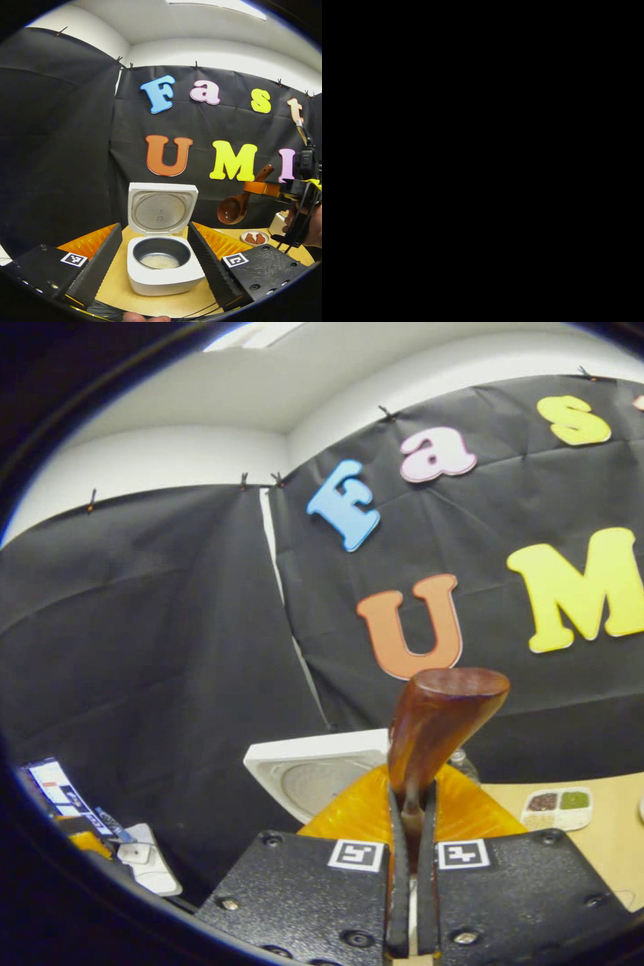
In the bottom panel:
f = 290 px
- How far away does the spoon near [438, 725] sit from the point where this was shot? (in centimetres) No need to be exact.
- I'd say 8cm.
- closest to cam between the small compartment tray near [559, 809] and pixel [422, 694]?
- Pixel [422, 694] sits closer.
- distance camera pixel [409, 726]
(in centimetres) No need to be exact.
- Pixel [409, 726] sits about 8cm away.
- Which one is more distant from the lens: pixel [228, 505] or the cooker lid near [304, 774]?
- Looks like pixel [228, 505].
